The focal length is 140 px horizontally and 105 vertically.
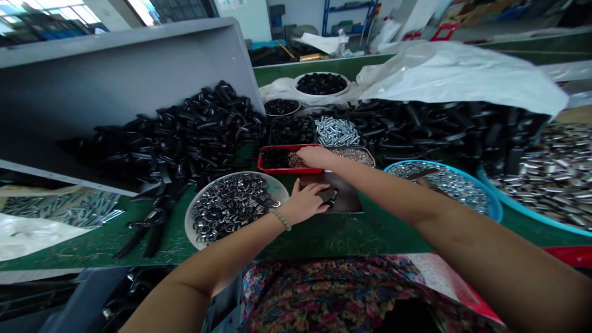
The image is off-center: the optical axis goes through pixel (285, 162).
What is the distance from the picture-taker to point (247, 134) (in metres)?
0.566

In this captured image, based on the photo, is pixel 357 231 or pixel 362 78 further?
pixel 362 78

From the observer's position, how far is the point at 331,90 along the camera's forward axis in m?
0.646

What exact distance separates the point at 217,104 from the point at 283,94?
310 mm

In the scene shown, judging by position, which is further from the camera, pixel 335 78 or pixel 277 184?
pixel 335 78

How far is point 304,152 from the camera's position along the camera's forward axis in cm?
39.3

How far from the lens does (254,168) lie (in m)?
0.486

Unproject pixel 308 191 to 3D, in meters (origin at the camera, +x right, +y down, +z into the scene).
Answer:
(0.055, 0.095, 0.345)

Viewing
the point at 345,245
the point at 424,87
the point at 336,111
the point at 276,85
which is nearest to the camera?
the point at 345,245

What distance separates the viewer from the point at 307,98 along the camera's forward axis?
0.662m

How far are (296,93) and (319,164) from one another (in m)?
0.535

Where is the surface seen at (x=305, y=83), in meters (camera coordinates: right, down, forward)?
(0.095, -0.522, 0.708)

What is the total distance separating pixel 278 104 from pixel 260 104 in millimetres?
112

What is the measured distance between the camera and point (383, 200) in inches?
10.52

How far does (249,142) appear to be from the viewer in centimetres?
58.0

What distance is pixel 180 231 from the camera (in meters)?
0.370

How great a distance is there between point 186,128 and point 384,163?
27.25 inches

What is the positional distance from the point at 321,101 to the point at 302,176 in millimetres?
440

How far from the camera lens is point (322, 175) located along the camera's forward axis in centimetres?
44.7

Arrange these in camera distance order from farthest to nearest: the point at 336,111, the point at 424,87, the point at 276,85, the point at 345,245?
the point at 276,85, the point at 336,111, the point at 424,87, the point at 345,245

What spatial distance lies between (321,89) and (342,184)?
576mm

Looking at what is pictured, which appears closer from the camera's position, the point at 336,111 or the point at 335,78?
the point at 336,111

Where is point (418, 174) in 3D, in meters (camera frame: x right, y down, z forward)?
(0.372, 0.048, 0.397)
